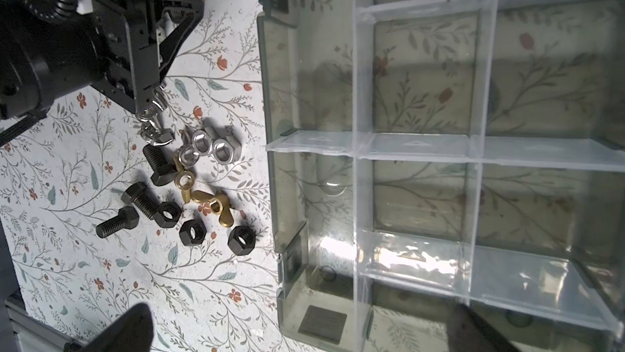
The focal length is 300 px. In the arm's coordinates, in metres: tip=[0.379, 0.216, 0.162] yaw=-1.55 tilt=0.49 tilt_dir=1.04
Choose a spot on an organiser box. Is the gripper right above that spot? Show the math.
Organiser box: pixel (265, 75)
Where the gripper would land: (379, 178)
Gap right in the picture ≈ -0.070 m
Gap up in the picture ≈ 0.071 m
Picture right, in the arm's axes = (cos(yaw), sin(yaw)) = (cos(-1.55), sin(-1.55)) = (0.021, -1.000)
Picture up, in the arm's axes = (-sin(yaw), cos(yaw)) = (1.000, 0.021)
Move = gap right · picture right + gap up · picture up = -0.070 · (0.021, -1.000) + 0.071 · (1.000, 0.021) = (0.070, 0.071) m
Target = tip + move = (0.379, 0.216) + (0.070, 0.071) = (0.449, 0.287) m
Distance to move = √(0.070² + 0.071²) = 0.100 m
Lined up (within 0.02 m)? 0.100 ≥ 0.02, so no
